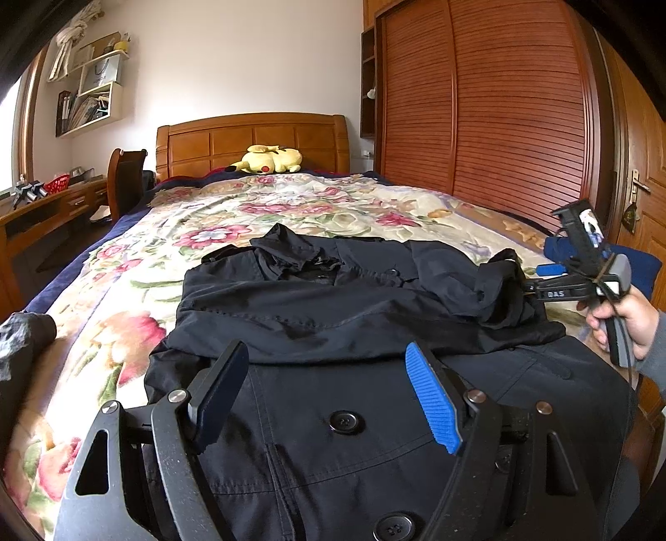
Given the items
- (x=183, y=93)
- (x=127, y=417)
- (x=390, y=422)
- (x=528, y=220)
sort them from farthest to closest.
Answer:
(x=183, y=93), (x=528, y=220), (x=390, y=422), (x=127, y=417)

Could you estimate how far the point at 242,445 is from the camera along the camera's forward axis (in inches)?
5.53

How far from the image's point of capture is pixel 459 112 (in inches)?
34.60

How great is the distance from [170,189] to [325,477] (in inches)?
60.10

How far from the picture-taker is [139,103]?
44.23 inches

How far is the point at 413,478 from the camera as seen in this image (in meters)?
0.117

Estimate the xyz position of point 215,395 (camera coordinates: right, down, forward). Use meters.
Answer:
(-0.037, 0.039, 0.075)

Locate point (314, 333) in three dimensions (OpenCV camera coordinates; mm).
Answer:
(-13, 56, 265)

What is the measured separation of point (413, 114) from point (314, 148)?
2.498 feet

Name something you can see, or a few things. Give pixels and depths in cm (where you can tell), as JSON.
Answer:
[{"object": "black buttoned coat", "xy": [333, 316], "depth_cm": 29.7}, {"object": "dark garment", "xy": [21, 341]}, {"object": "yellow plush toy", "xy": [269, 158], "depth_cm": 141.3}, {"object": "floral bedspread", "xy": [137, 275], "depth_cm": 39.6}, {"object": "wooden wardrobe", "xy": [500, 104], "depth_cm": 66.5}, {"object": "desk", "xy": [46, 208]}]

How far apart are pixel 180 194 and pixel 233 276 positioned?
1.080 m

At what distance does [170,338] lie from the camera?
0.228 m

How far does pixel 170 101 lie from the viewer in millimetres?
1224

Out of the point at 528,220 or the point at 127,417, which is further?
the point at 528,220

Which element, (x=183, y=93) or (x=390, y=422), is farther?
(x=183, y=93)

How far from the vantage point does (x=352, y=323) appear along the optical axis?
0.261 metres

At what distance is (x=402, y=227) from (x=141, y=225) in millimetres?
860

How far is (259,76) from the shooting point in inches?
54.28
